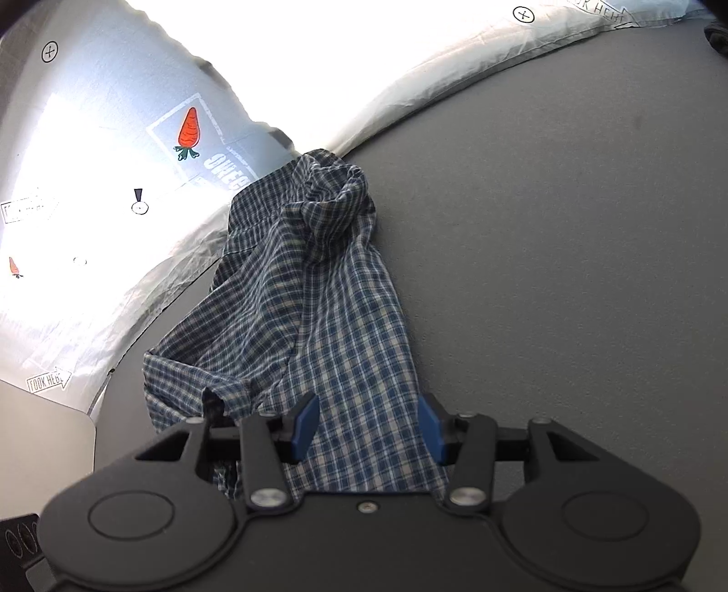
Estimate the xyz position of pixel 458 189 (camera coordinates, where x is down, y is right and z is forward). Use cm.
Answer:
(-10.6, 7.6, 27.2)

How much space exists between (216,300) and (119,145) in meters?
0.25

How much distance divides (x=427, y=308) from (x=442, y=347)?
33 millimetres

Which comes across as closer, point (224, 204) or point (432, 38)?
point (432, 38)

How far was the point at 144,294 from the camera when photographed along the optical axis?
53.3 cm

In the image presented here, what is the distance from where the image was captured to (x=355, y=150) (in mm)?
392

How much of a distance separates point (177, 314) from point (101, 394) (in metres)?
0.42

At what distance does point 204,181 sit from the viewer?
1.272 ft

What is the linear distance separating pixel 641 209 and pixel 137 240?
61.6 cm

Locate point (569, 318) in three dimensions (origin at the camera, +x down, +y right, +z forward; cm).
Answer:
(0.3, 12.0, 17.8)

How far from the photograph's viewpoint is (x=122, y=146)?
29.9 cm

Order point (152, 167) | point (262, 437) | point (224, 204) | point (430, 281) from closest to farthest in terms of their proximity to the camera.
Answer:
point (262, 437) → point (430, 281) → point (152, 167) → point (224, 204)

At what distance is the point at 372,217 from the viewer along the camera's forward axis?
295 millimetres

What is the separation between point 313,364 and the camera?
0.23m

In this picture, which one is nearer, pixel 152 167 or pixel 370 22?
pixel 370 22

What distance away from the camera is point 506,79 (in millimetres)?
305

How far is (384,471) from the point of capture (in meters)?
0.17

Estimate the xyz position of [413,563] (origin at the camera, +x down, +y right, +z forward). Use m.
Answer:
(0.037, 0.006, 0.040)

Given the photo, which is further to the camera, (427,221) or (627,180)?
(427,221)

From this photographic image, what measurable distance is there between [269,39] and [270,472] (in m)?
0.39

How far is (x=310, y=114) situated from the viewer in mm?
349

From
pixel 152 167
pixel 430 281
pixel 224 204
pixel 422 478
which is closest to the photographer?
pixel 422 478

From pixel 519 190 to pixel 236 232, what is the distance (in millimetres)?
347
